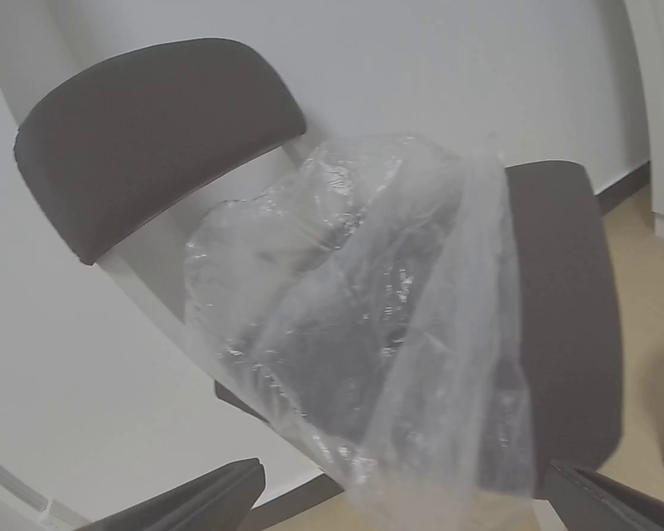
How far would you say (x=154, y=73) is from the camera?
1.119 feet

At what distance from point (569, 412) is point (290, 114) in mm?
516

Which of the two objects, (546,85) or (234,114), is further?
(546,85)

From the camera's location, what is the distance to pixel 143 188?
31.7 cm

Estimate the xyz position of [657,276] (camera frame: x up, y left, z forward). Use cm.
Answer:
(0.6, -80.3, 51.0)

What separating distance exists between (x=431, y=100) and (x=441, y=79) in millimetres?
55

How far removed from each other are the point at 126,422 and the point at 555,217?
2.253 ft

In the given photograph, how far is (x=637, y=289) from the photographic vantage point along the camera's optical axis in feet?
1.715

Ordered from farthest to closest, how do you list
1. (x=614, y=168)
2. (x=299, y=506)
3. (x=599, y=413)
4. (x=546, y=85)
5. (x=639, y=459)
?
(x=614, y=168)
(x=546, y=85)
(x=299, y=506)
(x=639, y=459)
(x=599, y=413)

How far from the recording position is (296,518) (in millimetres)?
558

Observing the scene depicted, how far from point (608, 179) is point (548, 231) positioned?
0.927 meters

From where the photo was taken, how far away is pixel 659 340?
0.398 m

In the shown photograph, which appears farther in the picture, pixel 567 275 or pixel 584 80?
pixel 584 80

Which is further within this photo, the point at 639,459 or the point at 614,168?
the point at 614,168

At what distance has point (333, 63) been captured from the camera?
570 mm

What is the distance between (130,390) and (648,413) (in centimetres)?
89.5

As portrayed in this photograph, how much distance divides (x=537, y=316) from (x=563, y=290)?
0.096ft

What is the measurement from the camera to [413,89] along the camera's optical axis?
607 millimetres

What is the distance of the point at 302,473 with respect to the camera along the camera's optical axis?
0.520m

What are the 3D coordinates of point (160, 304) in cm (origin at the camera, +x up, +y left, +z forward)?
(-3.7, 18.9, 32.6)

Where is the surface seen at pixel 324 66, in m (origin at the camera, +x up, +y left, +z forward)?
(0.390, 0.029, 0.570)

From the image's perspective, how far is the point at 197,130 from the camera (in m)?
0.371

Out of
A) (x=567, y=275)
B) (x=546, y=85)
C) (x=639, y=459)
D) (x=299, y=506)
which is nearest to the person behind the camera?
(x=567, y=275)
